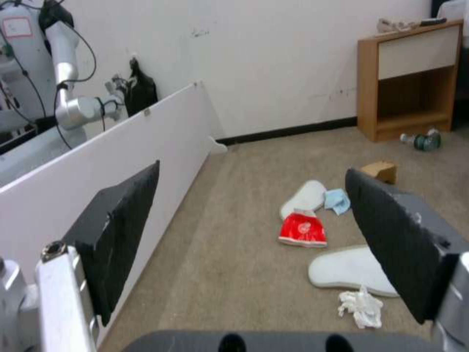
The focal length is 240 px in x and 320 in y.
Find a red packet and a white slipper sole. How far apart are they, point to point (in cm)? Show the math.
Red packet: at (302, 230), depth: about 85.5 cm
White slipper sole: at (352, 267), depth: about 68.1 cm
Offset across the image: about 10.8 cm
Depth offset = 85.5 - 68.1 = 17.4 cm
Straight-line distance = sqrt(offset across the image^2 + depth offset^2) = sqrt(10.8^2 + 17.4^2) = 20.5 cm
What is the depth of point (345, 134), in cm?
158.0
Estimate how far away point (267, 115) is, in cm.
176.4
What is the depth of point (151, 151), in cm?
100.9
